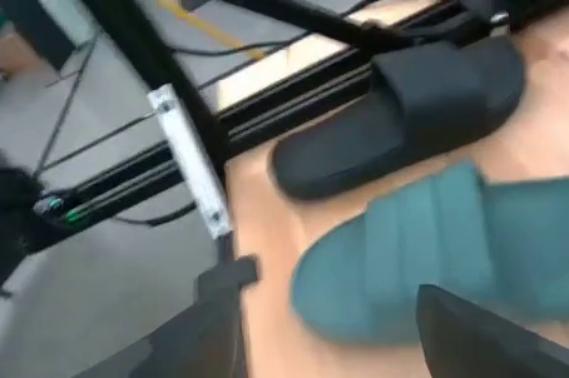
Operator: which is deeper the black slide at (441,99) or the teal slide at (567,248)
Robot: the black slide
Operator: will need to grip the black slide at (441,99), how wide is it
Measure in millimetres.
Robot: about 98 millimetres
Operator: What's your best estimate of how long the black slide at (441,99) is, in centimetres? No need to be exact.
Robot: about 23 centimetres
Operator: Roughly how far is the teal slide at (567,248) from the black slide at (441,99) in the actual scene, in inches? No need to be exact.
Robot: about 6 inches
